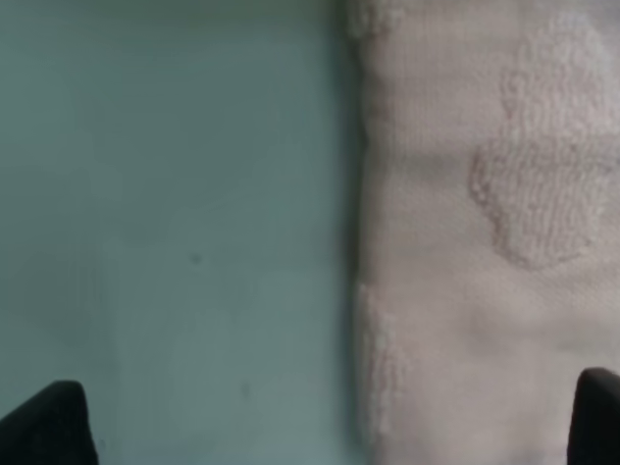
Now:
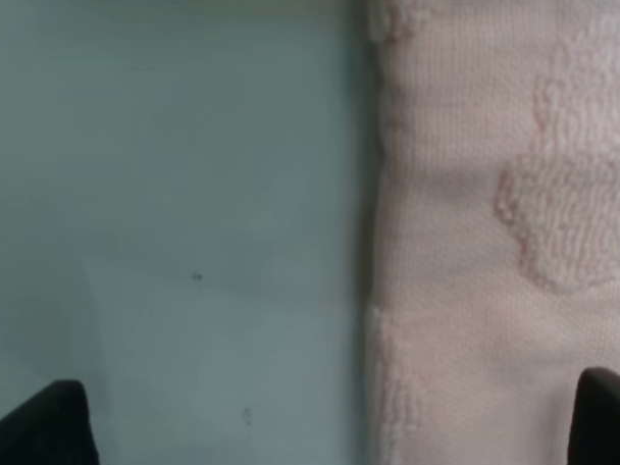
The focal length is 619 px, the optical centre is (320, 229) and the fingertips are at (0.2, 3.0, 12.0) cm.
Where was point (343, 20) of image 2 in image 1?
[326, 19]
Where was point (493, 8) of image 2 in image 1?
[461, 7]
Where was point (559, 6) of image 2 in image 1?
[521, 5]
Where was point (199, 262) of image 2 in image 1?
[199, 245]
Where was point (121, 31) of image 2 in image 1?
[124, 29]
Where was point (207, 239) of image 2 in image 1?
[206, 223]
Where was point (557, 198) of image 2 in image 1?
[525, 179]
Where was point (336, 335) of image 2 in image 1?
[326, 312]
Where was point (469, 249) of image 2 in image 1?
[447, 228]
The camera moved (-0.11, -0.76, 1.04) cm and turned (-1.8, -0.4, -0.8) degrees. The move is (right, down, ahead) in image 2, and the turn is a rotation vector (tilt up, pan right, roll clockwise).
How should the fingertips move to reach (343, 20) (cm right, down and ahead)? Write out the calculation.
In image 1: (326, 19)
Lens distortion: small
Corrected for the turn = (326, 19) rotated by (1.8, 0.4, 0.8) degrees = (334, -3)
Shift in y = -3 - 20 = -23 px
Pixels from centre = -3 - 229 = -232 px
Depth = (focal length · move down - pixels from centre · move ahead) / shift = (619 · (-0.76) - (-232) · 1.04) / (-23) = (-470.44 - (-241.28)) / (-23) = -229.16 / (-23) = 10.0 cm
Right of the camera = (x - centre x) · depth / focal length = (343 - 320) · 10.0 / 619 = 0.4 cm
Down from the camera = (y - centre y) · depth / focal length = (20 - 229) · 10.0 / 619 = -3.4 cm
Offset = (right, down, depth) - fingertips = (0.4, -3.4, 10.0) - (0.2, 3.0, 12.0) = (0.2, -6.4, -2.0) cm
Between the fingers? no
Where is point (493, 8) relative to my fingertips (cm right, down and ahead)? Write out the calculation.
In image 1: (461, 7)
Lens distortion: small
Corrected for the turn = (461, 7) rotated by (1.8, 0.4, 0.8) degrees = (471, -14)
Shift in x = 471 - 493 = -22 px
Pixels from centre = 471 - 320 = 151 px
Depth = (focal length · move right - pixels from centre · move ahead) / shift = (619 · (-0.11) - 151 · 1.04) / (-22) = (-68.09 - 157.04) / (-22) = -225.13 / (-22) = 10.2 cm
Right of the camera = (x - centre x) · depth / focal length = (493 - 320) · 10.2 / 619 = 2.9 cm
Down from the camera = (y - centre y) · depth / focal length = (8 - 229) · 10.2 / 619 = -3.6 cm
Offset = (right, down, depth) - fingertips = (2.9, -3.6, 10.2) - (0.2, 3.0, 12.0) = (2.7, -6.6, -1.8) cm
Between the fingers? no
